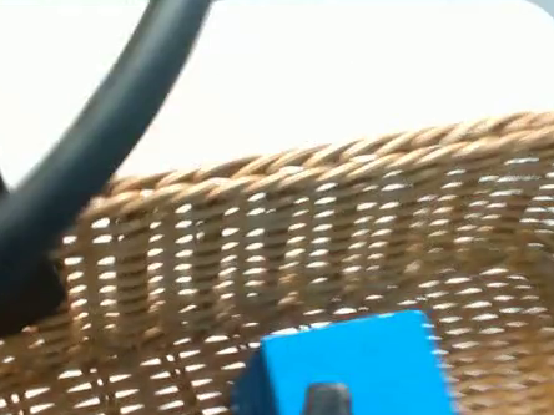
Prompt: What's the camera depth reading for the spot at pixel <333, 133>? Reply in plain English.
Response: The spot at pixel <333, 133> sits about 54.1 cm away.

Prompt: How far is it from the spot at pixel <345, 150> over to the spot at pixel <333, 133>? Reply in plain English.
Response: About 23.6 cm apart.

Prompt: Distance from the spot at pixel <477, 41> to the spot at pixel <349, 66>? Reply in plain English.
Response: approx 13.2 cm

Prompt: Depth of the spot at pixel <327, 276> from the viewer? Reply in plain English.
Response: Approximately 36.5 cm.

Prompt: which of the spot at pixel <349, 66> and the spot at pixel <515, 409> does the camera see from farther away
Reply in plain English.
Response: That would be the spot at pixel <349, 66>.

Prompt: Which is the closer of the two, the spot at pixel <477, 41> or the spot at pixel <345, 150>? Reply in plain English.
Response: It looks like the spot at pixel <345, 150> is nearer.

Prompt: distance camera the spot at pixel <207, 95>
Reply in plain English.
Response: Around 53.5 cm.

